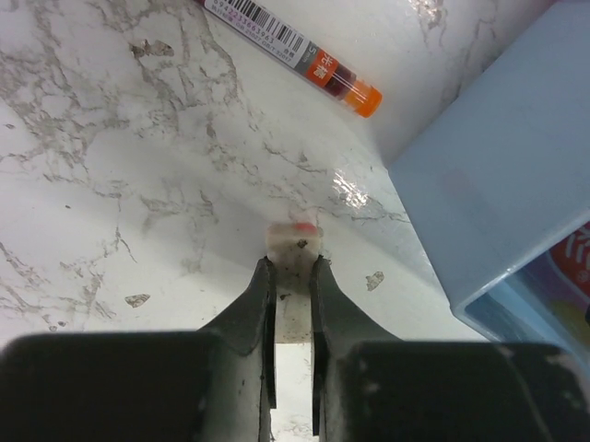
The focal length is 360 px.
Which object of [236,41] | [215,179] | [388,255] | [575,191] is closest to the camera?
[575,191]

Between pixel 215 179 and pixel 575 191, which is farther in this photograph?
pixel 215 179

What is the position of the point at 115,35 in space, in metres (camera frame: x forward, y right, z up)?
(0.107, -0.055, 0.056)

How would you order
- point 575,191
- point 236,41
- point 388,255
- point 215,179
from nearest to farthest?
point 575,191, point 236,41, point 215,179, point 388,255

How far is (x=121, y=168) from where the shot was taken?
12.8cm

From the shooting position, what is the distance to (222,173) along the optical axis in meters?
0.131

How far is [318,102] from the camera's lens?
12.1cm

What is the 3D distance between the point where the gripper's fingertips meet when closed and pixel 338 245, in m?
0.020

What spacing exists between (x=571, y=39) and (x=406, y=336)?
137mm

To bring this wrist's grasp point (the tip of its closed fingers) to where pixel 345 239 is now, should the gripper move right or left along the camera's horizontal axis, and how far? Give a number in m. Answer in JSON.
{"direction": "right", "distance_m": 0.020}

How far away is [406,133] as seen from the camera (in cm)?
12.8

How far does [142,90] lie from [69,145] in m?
0.033

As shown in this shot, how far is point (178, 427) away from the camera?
3.3cm

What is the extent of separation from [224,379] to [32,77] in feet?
0.390

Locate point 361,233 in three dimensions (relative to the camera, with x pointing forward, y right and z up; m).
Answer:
(0.148, 0.025, -0.005)

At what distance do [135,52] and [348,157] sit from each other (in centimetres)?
7.7

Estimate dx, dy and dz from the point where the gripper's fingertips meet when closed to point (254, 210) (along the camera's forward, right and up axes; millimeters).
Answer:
(-10, -16, 23)

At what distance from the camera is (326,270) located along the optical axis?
0.127m

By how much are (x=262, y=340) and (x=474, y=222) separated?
0.055 metres

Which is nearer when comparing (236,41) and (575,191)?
(575,191)

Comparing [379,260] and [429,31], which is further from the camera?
[379,260]

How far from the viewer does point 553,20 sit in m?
0.101

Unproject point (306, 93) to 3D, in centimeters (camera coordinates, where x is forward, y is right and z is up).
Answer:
(11.9, 0.2, 4.3)

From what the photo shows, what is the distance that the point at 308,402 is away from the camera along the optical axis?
20.1 centimetres

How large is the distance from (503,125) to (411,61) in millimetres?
39

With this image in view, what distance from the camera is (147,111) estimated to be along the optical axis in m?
0.119

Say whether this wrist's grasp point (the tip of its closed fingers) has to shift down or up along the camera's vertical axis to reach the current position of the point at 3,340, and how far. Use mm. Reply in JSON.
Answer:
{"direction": "down", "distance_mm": 35}
